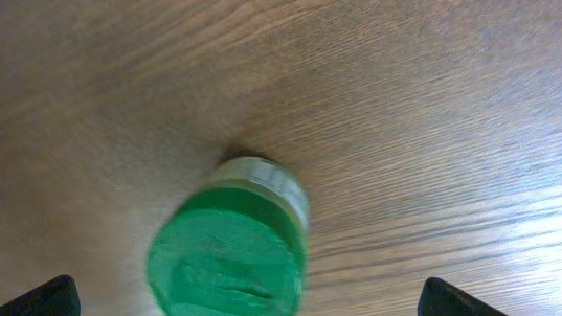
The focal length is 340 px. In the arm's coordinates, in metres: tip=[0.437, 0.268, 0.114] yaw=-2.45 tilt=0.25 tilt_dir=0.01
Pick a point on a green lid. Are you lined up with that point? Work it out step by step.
Green lid: pixel (225, 255)
Spot straight below the gripper: (262, 240)
Error right in the picture ≈ -0.014 m
Error up in the picture ≈ -0.008 m
Picture right, in the arm's axes = (cos(yaw), sin(yaw)) = (cos(-2.45), sin(-2.45)) = (-0.770, -0.638)
Picture up, in the arm's axes = (-sin(yaw), cos(yaw)) = (0.638, -0.770)
Move = error right × picture right + error up × picture up = -0.014 × (-0.770, -0.638) + (-0.008) × (0.638, -0.770) = (0.006, 0.015) m
Target = tip + move = (0.437, 0.268) + (0.006, 0.015) = (0.443, 0.283) m
Distance to move = √(0.006² + 0.015²) = 0.016 m
Lined up (within 0.02 m)? 0.016 < 0.02, so yes
